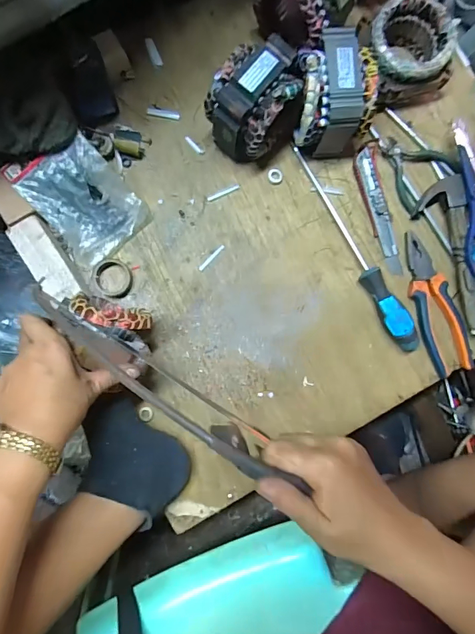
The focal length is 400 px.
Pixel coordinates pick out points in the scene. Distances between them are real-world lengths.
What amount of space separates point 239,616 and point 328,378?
28.1cm

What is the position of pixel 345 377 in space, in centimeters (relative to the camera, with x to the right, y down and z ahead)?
(14.1, 7.9, 51.9)

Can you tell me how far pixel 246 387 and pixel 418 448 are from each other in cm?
53.0

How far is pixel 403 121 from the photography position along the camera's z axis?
53.0 cm

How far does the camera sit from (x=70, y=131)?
0.451m

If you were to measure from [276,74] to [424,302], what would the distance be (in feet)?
1.049

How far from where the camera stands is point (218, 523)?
2.606ft

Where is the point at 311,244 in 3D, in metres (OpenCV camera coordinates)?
(0.098, -0.096, 0.525)

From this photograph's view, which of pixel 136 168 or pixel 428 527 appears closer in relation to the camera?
pixel 428 527

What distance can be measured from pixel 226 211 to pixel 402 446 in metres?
0.603

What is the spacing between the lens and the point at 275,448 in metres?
0.294

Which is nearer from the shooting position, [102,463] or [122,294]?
[102,463]

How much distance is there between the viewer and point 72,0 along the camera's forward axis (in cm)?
46.5

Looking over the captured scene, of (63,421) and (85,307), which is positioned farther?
(85,307)

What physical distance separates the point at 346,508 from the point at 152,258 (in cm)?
36.3

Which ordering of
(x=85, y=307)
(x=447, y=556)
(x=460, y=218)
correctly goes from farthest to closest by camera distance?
(x=460, y=218)
(x=85, y=307)
(x=447, y=556)

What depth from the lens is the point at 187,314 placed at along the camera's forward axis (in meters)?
0.509

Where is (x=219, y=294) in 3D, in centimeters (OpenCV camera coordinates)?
(-2.4, -3.0, 51.4)

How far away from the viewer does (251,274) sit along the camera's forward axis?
0.518 metres

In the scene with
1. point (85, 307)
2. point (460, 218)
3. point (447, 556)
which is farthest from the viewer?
point (460, 218)

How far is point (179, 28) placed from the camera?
525mm

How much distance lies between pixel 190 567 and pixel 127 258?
367mm

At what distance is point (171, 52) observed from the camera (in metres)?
0.524
